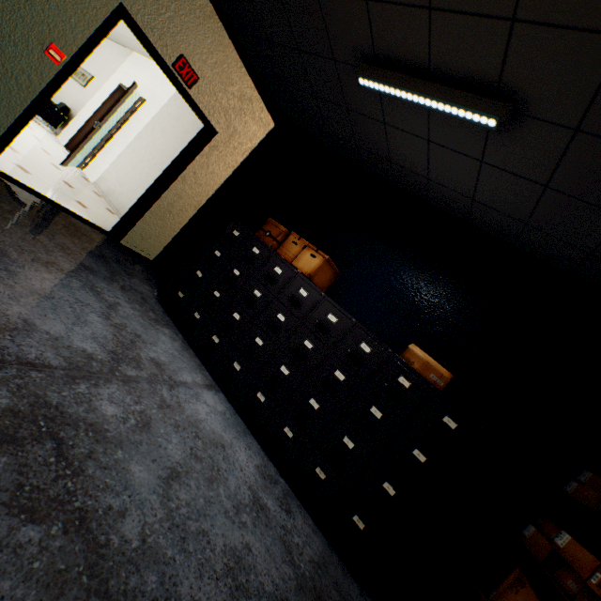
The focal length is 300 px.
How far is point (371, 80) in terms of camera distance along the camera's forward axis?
2.41 metres

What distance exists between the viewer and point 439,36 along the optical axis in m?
1.88

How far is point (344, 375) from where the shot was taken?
248 cm

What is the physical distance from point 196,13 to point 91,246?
288cm

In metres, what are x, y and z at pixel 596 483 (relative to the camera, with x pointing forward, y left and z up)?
(1.90, -1.88, -1.16)

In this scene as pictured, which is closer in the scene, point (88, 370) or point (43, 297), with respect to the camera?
point (88, 370)

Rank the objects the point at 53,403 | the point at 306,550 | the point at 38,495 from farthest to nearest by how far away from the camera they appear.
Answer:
the point at 306,550
the point at 53,403
the point at 38,495

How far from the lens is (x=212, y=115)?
13.6 feet

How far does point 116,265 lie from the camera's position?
3.52 m

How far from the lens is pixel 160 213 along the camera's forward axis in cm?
448

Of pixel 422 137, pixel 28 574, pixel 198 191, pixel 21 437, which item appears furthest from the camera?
pixel 198 191

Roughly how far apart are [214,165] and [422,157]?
3088 millimetres

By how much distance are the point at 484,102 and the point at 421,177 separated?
1235mm

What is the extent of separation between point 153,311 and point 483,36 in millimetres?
3412

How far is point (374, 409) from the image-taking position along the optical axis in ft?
7.59

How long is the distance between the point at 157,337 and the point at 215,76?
3426 millimetres

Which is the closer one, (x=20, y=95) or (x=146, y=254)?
(x=20, y=95)

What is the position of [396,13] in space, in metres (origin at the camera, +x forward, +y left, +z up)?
(1.96, -0.63, 1.87)

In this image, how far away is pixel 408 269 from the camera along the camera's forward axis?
3.28 metres

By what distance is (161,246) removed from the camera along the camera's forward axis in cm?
482

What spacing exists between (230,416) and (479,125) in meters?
2.89

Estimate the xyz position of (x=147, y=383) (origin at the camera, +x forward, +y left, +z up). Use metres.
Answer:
(2.10, 1.07, -0.58)

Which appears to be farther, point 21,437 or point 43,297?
point 43,297
